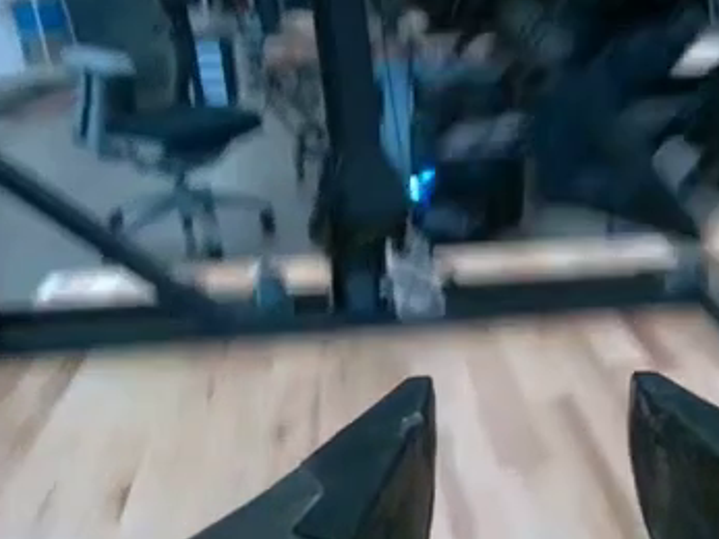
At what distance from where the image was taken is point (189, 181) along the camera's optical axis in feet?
9.676

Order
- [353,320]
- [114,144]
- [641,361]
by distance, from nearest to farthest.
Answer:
1. [641,361]
2. [353,320]
3. [114,144]

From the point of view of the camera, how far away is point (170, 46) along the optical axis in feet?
7.793

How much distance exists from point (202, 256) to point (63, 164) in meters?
1.452

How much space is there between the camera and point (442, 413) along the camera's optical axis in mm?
553

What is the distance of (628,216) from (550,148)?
0.145 ft

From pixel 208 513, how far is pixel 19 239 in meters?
2.873

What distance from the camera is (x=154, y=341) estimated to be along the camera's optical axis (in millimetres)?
689

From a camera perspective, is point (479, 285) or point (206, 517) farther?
point (479, 285)

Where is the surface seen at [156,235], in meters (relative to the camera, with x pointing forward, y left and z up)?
(2.999, 0.834, 0.140)

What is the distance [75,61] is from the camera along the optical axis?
2453 millimetres

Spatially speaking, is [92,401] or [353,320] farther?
[353,320]

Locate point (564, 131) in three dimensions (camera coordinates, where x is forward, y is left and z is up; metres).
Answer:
(0.254, -0.080, 0.054)

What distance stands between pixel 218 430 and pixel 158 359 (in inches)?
5.40

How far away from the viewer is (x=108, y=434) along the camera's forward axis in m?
0.567

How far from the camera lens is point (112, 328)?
0.692m

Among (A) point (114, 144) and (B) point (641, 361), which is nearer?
(B) point (641, 361)

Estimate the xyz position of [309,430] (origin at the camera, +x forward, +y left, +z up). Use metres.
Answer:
(0.549, 0.038, -0.130)

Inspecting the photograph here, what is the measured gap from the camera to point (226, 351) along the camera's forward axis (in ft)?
2.208

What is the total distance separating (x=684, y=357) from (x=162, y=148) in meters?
2.300

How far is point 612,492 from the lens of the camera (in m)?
0.451

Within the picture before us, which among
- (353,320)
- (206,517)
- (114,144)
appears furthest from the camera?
(114,144)

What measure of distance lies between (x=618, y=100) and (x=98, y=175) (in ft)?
11.753
